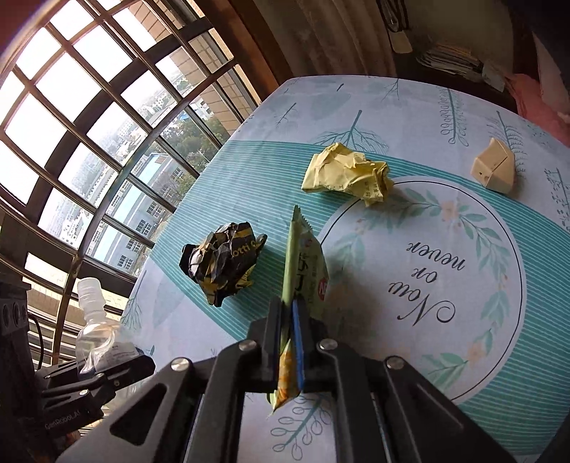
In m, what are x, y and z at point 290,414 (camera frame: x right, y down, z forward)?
(0.003, 0.136, 0.136)

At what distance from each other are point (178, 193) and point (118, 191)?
17.9cm

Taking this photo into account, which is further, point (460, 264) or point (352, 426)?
point (460, 264)

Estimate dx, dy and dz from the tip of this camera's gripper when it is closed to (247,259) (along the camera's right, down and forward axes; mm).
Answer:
(-32, -25, 42)

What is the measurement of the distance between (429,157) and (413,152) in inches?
0.72

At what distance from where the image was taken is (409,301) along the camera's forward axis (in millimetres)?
140

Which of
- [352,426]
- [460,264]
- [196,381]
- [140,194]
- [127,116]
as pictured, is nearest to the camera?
[352,426]

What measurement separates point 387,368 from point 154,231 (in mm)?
610

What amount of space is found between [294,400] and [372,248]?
0.139 meters

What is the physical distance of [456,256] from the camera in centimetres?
13.6

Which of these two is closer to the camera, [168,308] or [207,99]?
[168,308]

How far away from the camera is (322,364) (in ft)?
0.243

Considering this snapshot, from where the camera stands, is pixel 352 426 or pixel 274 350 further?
pixel 274 350

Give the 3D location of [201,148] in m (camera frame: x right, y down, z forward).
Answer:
(-0.240, -0.274, 0.545)

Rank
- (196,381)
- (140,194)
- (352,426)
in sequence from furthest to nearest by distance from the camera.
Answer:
1. (140,194)
2. (196,381)
3. (352,426)

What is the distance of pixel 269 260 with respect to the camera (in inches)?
8.02

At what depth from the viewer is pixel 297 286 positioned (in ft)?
0.408

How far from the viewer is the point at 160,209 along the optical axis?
1.683 ft

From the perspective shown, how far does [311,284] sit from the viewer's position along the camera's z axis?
5.48 inches

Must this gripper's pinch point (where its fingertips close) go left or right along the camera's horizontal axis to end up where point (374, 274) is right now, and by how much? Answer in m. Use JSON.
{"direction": "right", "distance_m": 0.069}

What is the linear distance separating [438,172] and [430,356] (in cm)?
16.7

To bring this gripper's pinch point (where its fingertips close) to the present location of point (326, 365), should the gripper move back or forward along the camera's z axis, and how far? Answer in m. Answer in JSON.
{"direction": "back", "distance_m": 0.056}

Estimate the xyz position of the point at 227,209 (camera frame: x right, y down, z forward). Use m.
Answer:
(-0.071, -0.043, 0.256)

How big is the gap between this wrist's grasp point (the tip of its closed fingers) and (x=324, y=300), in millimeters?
49

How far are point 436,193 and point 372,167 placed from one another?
0.075 metres

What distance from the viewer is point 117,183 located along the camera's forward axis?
0.381 meters

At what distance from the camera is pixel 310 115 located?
0.277 meters
